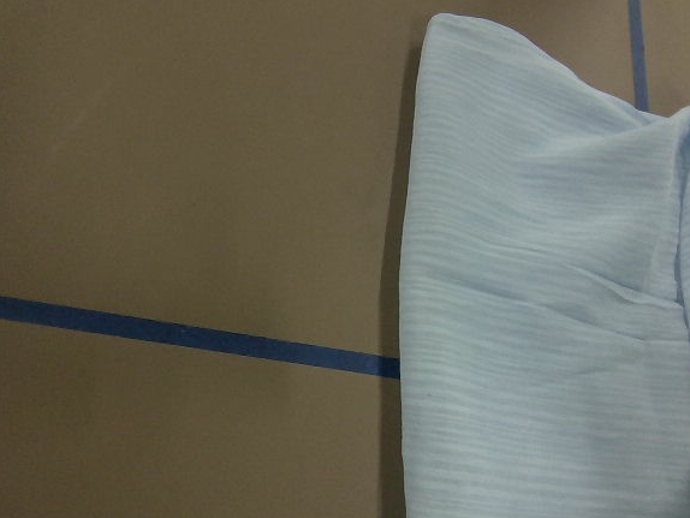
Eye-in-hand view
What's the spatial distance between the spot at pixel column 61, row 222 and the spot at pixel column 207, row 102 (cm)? Close to 9.5 centimetres.
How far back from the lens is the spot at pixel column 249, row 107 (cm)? 29.7 centimetres, roughly.
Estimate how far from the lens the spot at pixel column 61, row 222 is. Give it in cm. Somewhere near 25.6 centimetres.
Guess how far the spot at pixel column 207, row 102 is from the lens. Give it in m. That's 0.292 metres.
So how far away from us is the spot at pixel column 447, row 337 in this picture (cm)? I'd estimate 27.6 centimetres.
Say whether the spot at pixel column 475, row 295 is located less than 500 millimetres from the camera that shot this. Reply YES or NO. YES
